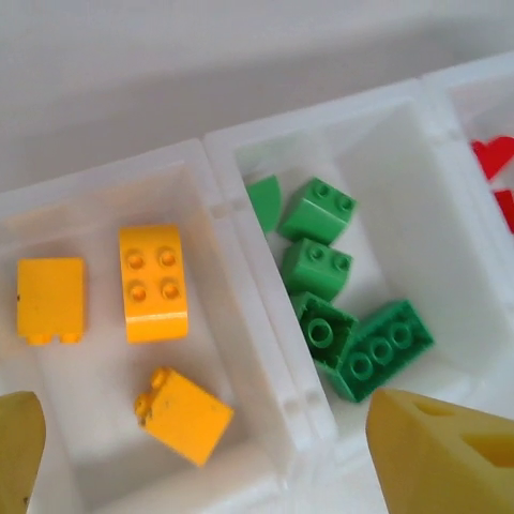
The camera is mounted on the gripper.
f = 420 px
Question: If the image were rotated 180 degrees, which side of the yellow cube seen at <50, 297> would the green brick seen at <319, 211> be on, left or right?
Answer: left

Question: Which way would a fan aimed from the yellow brick seen at <177, 412> at the green brick seen at <319, 211> push the air, left or right as seen by the camera?
Answer: right

Question: If the camera image were mistakenly flipped horizontally, would the yellow cube seen at <50, 297> appear to the left or right of the gripper?
Answer: right

